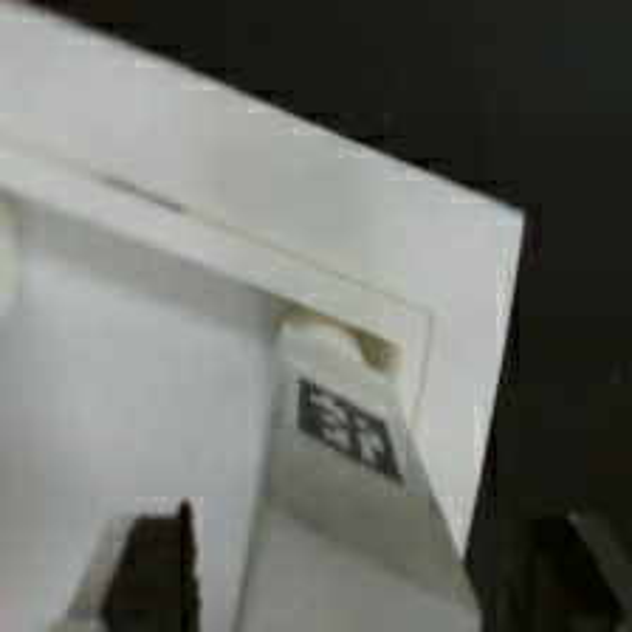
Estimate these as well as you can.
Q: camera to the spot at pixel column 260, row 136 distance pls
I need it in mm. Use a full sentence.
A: The spot at pixel column 260, row 136 is at a depth of 119 mm.
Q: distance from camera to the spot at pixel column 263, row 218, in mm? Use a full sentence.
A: The range from the camera to the spot at pixel column 263, row 218 is 121 mm.
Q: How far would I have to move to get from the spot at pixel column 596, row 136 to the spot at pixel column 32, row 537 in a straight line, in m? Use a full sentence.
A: The actual distance between the spot at pixel column 596, row 136 and the spot at pixel column 32, row 537 is close to 0.208 m.
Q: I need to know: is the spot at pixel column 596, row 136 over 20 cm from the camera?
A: No.
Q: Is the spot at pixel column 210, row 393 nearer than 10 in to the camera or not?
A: Yes.
